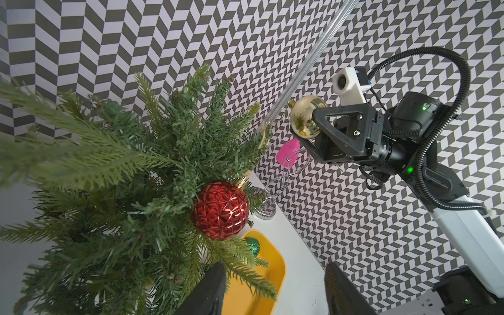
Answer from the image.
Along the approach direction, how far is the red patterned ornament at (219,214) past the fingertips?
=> approximately 5.7 centimeters
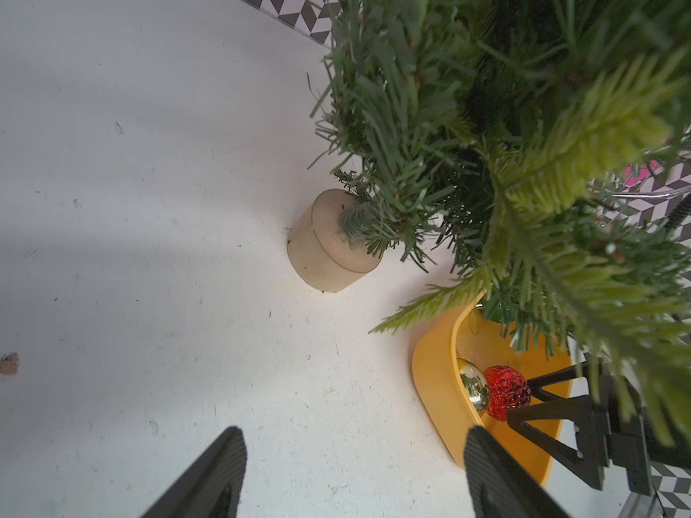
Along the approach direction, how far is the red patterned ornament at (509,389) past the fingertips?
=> approximately 17.1 centimeters
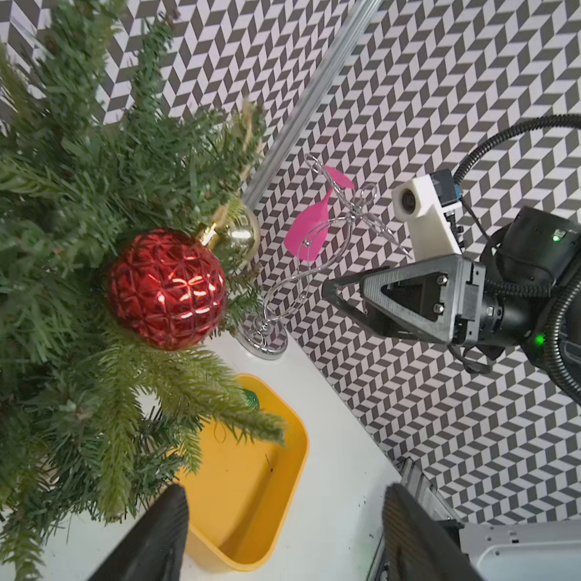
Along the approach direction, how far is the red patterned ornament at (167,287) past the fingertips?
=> approximately 6.4 centimeters
